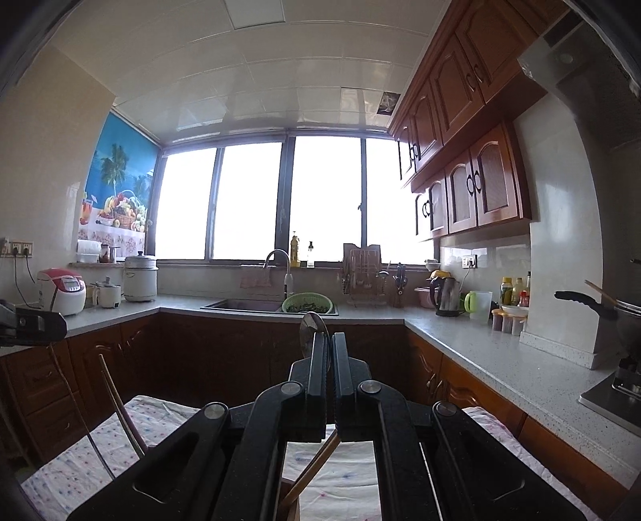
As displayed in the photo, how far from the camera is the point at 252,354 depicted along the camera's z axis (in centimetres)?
125.0

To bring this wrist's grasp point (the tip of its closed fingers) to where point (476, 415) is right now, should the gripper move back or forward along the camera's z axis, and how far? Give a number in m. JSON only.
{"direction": "forward", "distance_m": 0.258}

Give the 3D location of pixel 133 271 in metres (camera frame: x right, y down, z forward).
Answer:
(-1.249, -0.021, 1.249)

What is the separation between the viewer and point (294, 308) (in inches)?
59.27

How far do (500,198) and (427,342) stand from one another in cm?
67.5

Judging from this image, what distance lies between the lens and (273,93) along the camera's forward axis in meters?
1.40

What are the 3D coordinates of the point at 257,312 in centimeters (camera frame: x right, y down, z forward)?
(-37.5, 20.5, 130.3)

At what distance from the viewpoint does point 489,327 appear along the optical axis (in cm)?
96.2

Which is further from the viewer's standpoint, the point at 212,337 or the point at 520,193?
the point at 212,337

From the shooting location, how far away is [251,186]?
6.571ft

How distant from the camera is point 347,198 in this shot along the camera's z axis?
6.565 feet

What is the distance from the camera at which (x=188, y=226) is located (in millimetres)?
1991

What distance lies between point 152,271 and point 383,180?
77.07 inches

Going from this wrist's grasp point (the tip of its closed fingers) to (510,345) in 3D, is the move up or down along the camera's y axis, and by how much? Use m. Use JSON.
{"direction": "down", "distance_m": 0.214}

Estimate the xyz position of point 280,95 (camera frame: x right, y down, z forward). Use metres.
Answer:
(-0.334, -1.315, 1.442)

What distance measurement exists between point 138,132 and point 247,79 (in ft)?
3.91

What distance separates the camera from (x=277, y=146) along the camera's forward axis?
78.51 inches

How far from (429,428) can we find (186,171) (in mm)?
2589

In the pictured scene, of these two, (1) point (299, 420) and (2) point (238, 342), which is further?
(2) point (238, 342)

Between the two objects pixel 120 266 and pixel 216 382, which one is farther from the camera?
pixel 120 266

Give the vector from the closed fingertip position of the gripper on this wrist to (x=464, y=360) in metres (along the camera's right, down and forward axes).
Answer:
(0.411, 0.218, 0.489)

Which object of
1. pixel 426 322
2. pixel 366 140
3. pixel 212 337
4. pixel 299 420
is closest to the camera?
pixel 299 420

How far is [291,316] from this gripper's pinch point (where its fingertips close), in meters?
1.16

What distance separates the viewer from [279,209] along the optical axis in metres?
1.99

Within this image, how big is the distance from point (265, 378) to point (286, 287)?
0.63m

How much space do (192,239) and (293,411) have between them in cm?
229.3

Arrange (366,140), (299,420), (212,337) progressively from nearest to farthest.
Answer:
1. (299,420)
2. (212,337)
3. (366,140)
